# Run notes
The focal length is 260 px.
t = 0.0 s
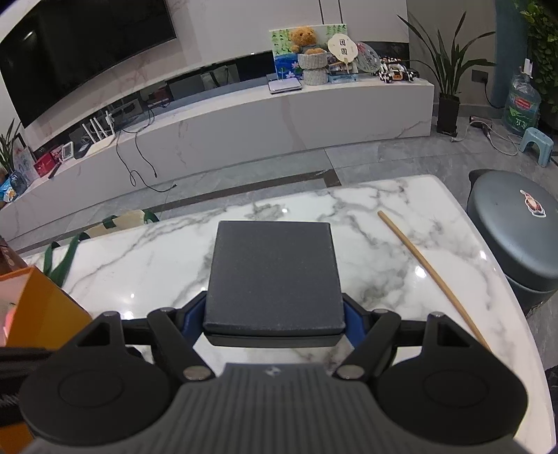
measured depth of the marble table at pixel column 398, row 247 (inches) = 11.0
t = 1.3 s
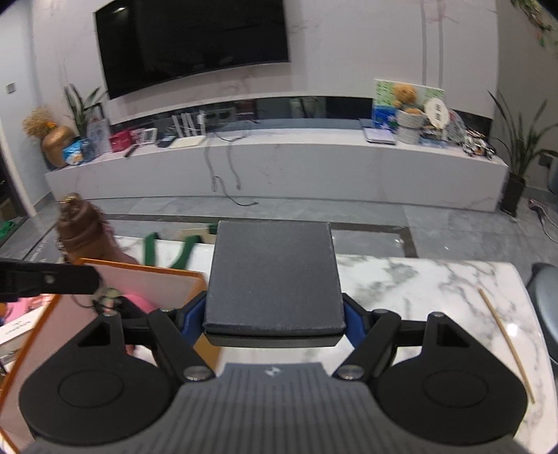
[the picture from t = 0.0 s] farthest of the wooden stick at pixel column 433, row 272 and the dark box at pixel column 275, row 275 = wooden stick
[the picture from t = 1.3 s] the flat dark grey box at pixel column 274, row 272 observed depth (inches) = 5.0
